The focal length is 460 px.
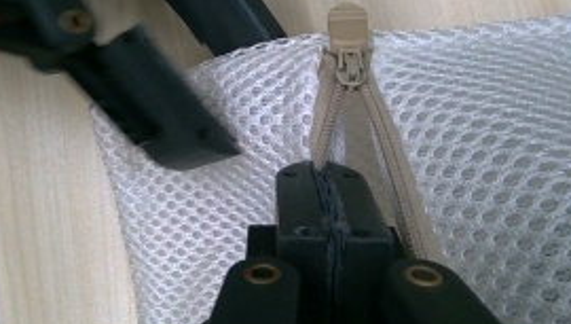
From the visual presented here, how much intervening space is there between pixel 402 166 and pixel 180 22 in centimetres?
11.3

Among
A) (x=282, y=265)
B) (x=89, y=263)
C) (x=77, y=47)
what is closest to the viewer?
(x=282, y=265)

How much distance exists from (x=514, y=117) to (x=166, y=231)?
96 mm

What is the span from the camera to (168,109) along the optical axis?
0.108m

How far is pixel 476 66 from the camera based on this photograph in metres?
0.119

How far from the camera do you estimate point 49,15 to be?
0.089m

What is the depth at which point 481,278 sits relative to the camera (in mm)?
96

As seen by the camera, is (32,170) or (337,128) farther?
(32,170)

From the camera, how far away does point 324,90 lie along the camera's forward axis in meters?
0.106

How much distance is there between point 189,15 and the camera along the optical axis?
135mm

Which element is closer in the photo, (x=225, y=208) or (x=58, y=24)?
(x=58, y=24)

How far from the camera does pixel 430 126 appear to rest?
0.110m

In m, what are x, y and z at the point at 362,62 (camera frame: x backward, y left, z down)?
(-0.104, -0.017, -0.022)

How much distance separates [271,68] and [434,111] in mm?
41

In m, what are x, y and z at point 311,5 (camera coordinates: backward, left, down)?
(-0.173, -0.010, -0.059)

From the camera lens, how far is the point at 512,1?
0.168 meters

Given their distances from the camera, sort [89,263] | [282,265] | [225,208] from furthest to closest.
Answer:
[89,263]
[225,208]
[282,265]

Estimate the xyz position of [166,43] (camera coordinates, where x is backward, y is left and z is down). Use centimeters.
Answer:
(-17.5, 4.6, -4.5)

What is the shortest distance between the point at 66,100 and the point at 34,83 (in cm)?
1.5

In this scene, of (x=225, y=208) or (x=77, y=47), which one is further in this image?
(x=225, y=208)

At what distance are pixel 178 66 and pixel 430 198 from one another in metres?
0.109

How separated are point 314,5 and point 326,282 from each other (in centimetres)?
12.5

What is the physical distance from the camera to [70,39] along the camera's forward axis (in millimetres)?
91
